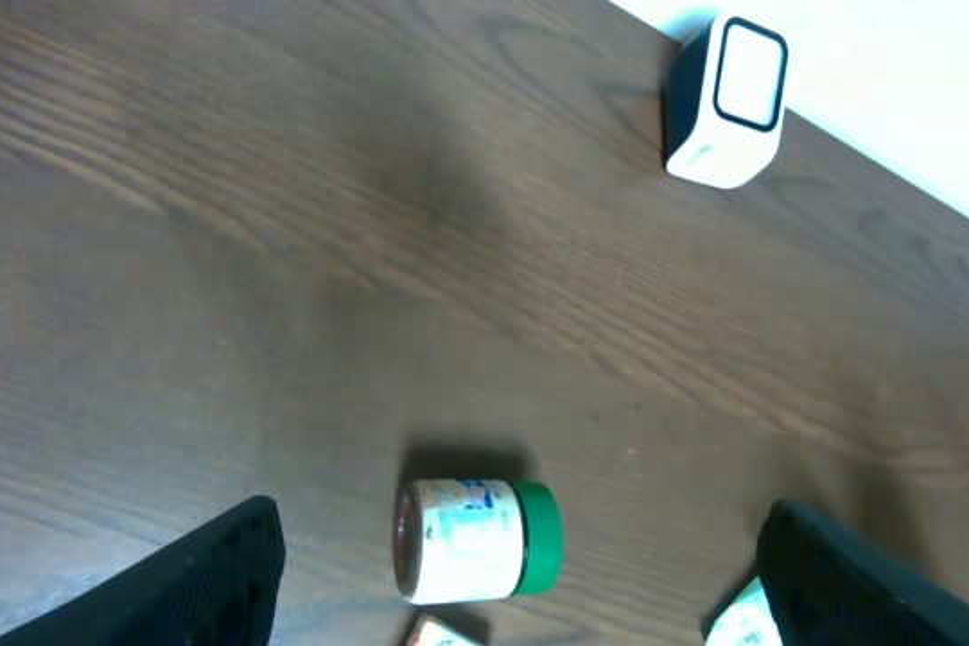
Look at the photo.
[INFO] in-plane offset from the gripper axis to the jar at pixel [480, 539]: left by 2.0 centimeters / down by 16.9 centimeters
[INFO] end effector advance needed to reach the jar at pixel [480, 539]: 15.9 centimeters
